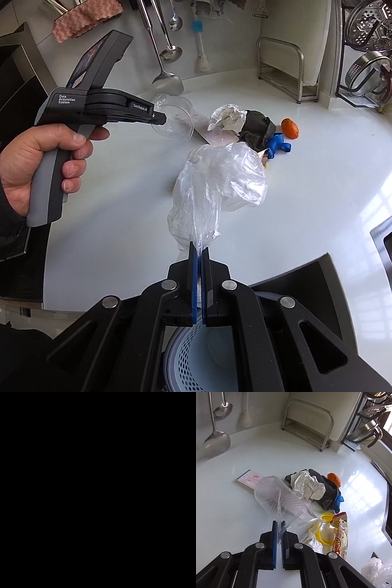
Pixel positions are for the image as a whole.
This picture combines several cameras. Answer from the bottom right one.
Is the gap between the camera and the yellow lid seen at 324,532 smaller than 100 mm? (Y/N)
N
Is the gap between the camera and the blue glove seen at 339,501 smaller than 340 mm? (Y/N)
Y
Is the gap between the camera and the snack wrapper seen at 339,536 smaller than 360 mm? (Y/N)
Y
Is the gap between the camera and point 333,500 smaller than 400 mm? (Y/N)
Y
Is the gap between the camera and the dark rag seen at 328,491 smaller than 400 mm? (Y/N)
Y
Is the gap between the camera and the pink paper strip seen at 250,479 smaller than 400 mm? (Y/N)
Y
